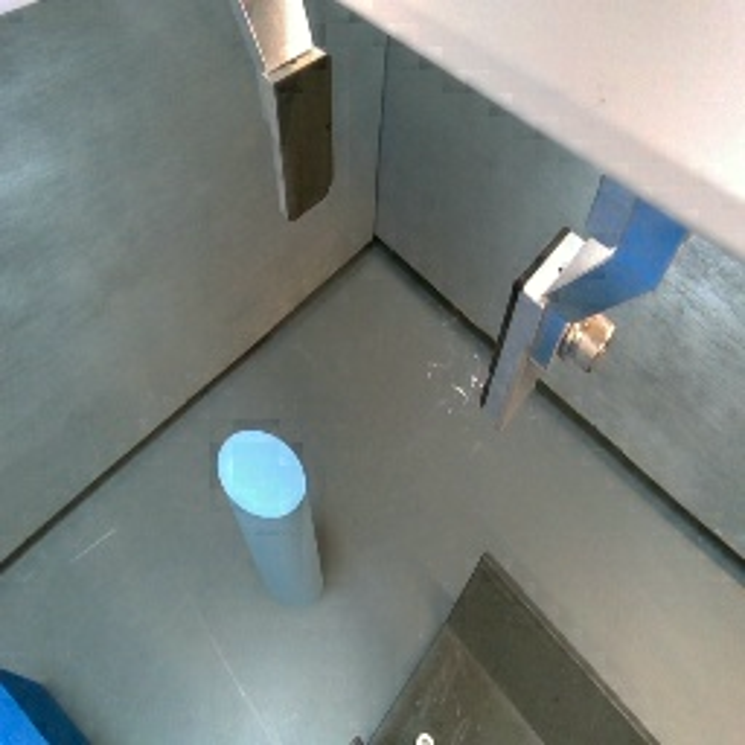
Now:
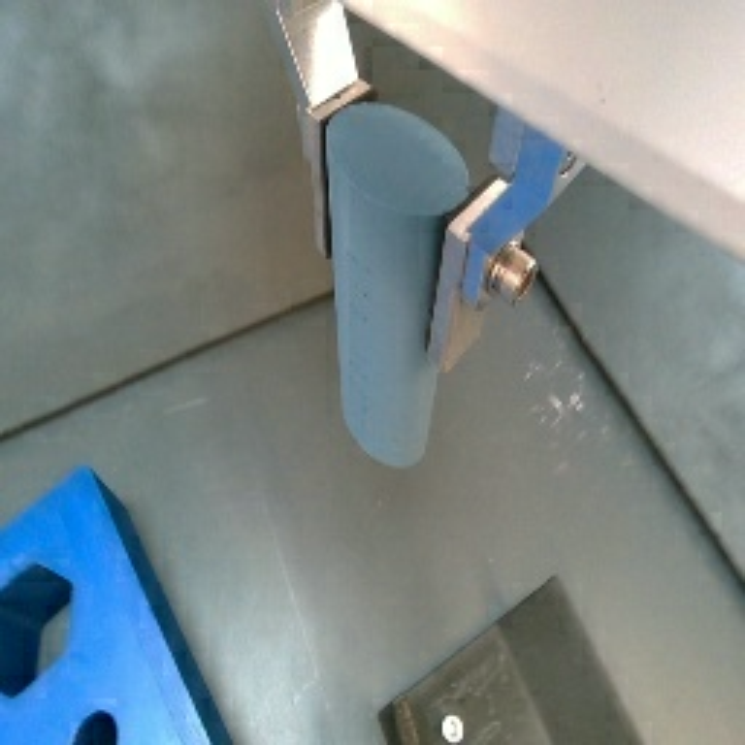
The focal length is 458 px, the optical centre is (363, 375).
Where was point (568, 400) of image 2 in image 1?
[469, 382]
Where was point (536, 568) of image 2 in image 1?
[473, 552]
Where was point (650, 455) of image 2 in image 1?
[550, 402]
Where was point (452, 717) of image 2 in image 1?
[423, 735]
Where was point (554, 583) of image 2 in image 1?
[487, 559]
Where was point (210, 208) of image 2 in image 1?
[79, 335]
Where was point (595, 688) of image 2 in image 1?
[543, 640]
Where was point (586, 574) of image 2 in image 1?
[518, 537]
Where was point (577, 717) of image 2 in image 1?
[535, 676]
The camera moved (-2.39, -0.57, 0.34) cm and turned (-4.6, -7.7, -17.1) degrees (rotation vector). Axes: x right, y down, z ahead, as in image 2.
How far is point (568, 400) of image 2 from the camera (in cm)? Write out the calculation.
In image 1: (469, 382)
Lens distortion: small
Corrected for the turn = (469, 382) rotated by (4.6, 7.7, 17.1) degrees = (534, 387)
Parallax in x = 534 - 568 = -34 px
Pixels from centre = 534 - 363 = 171 px
Depth = (focal length × move right - pixels from centre × move ahead) / parallax = (458 × (-2.39) - 171 × 0.34) / (-34) = (-1094.62 - 58.14) / (-34) = -1152.76 / (-34) = 33.9 cm
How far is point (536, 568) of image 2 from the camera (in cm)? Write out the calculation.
In image 1: (473, 552)
Lens distortion: small, but non-square pixels can throw off triangulation
Depth ≈ 27.8 cm
